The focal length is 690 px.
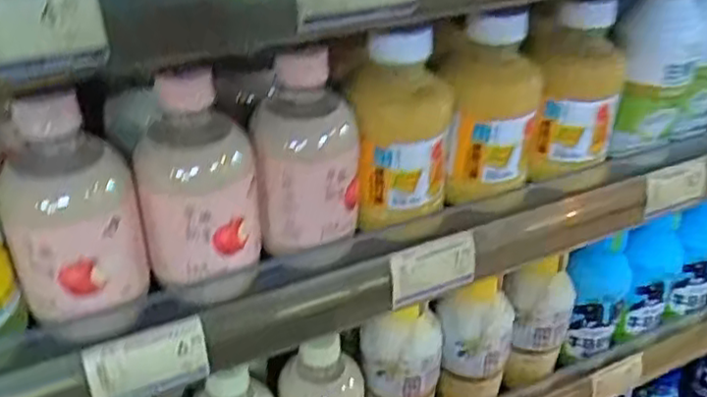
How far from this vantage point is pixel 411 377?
55.0 centimetres

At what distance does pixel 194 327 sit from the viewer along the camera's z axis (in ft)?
1.308

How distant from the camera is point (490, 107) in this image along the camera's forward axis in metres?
0.519

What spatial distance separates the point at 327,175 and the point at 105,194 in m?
0.127

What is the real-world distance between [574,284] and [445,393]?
153mm

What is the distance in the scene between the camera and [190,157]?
38.4 centimetres

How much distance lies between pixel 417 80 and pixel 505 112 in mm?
109

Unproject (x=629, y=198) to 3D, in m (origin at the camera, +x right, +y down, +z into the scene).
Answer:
(0.219, 0.000, 0.544)

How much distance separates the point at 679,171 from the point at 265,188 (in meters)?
0.348

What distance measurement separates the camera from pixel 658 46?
21.91 inches

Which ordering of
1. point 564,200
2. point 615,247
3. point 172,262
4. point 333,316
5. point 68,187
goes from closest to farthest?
point 68,187, point 172,262, point 333,316, point 564,200, point 615,247

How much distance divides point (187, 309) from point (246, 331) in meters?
0.040

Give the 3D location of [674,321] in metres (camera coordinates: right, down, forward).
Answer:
(0.332, 0.128, 0.711)

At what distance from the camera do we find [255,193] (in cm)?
41.7

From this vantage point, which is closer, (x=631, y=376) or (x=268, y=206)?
(x=268, y=206)

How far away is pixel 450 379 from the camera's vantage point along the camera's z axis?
60.5 centimetres

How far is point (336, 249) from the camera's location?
44.2 cm

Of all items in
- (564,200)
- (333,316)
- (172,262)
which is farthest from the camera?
(564,200)

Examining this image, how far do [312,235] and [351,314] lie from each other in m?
0.060

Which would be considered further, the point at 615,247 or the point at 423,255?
the point at 615,247

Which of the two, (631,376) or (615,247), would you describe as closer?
(615,247)

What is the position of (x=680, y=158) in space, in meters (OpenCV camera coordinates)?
(0.267, -0.032, 0.558)

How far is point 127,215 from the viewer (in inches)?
15.03
